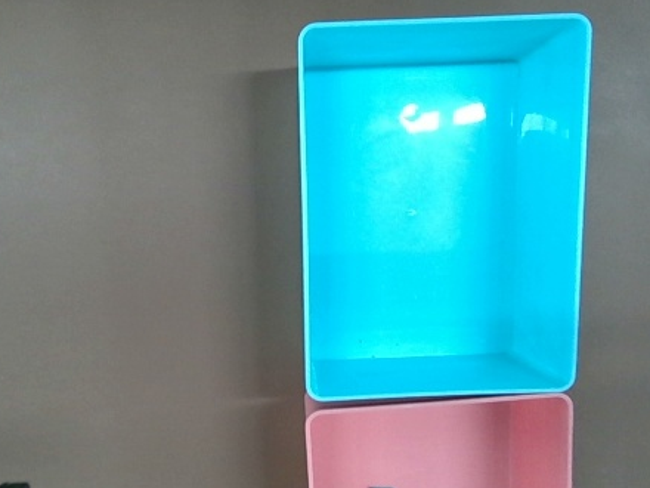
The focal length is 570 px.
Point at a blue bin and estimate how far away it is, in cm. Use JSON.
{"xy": [442, 126], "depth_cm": 57.4}
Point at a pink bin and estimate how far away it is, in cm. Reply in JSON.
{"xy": [479, 466], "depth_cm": 61.8}
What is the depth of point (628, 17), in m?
0.56
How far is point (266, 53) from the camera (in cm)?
56.7
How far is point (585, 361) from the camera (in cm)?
60.3
